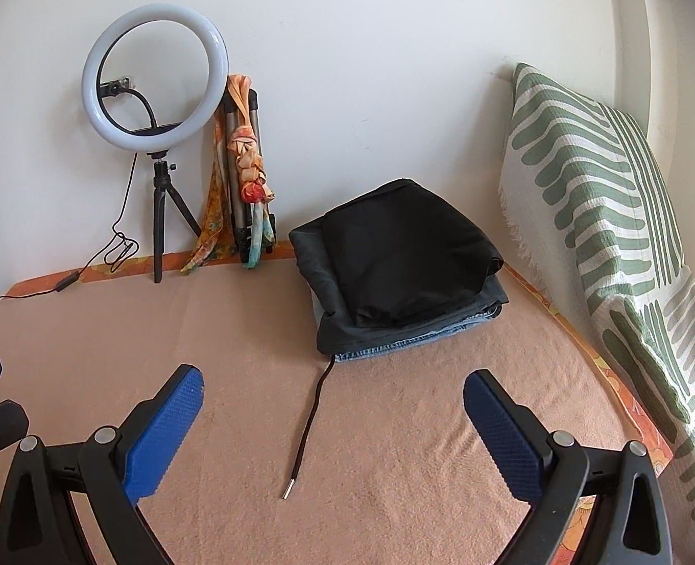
1. Is the camera closer to the spot at pixel (x=485, y=158) than to the spot at pixel (x=564, y=238)? Answer yes or no.
No
2. Is the camera closer to the spot at pixel (x=245, y=278) than to the spot at pixel (x=239, y=310)? Answer yes or no.
No
3. Is the camera closer to the spot at pixel (x=381, y=498) than to the spot at pixel (x=237, y=80)? Answer yes or no.
Yes
4. How distant is the spot at pixel (x=239, y=310) from the spot at pixel (x=245, y=278)? A rough figure will do. Reply in plain English.
The spot at pixel (x=245, y=278) and the spot at pixel (x=239, y=310) sit about 8 centimeters from each other.
5. What's the range from the camera to the spot at pixel (x=156, y=154)? A rough figure will do. Reply in plain English.
Seen from the camera, the spot at pixel (x=156, y=154) lies at a depth of 42 centimeters.
6. Could you tell me how far apart the spot at pixel (x=237, y=80) and the spot at pixel (x=381, y=498) really are? A rough figure will do. Reply in plain English.
Going straight from the spot at pixel (x=237, y=80) to the spot at pixel (x=381, y=498) covers 56 centimeters.
7. Estimate the distance that separates the spot at pixel (x=156, y=154) and the spot at pixel (x=564, y=238). A rough figure will do. Reply in plain English.
The straight-line distance between the spot at pixel (x=156, y=154) and the spot at pixel (x=564, y=238) is 72 centimeters.
